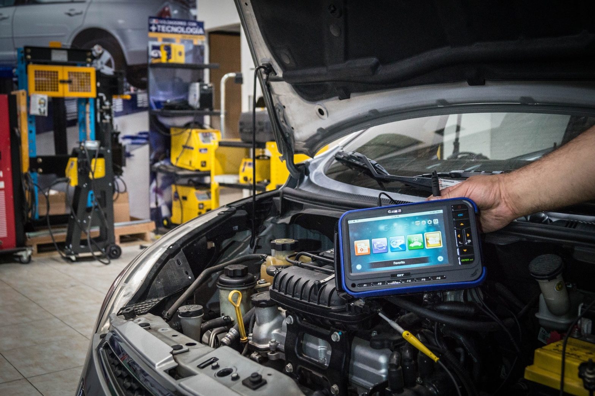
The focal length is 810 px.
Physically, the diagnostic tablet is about 0.3 m in length.
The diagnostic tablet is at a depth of 1.7 m.
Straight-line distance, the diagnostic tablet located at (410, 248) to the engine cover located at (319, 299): 0.2 m.
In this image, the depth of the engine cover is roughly 1.7 m.
